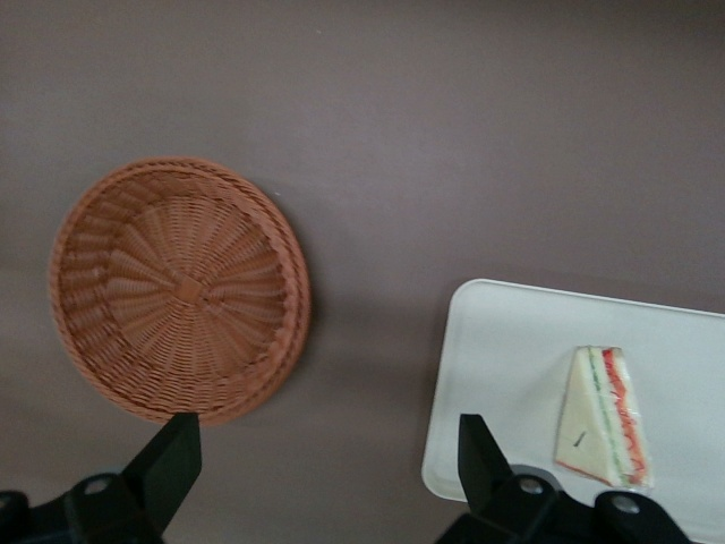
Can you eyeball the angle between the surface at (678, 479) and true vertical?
~90°.
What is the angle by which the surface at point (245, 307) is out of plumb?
~89°.
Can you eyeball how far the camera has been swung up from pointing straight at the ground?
~7°.
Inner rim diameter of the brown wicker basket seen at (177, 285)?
~27.4cm.
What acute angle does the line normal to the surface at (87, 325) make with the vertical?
~58°.
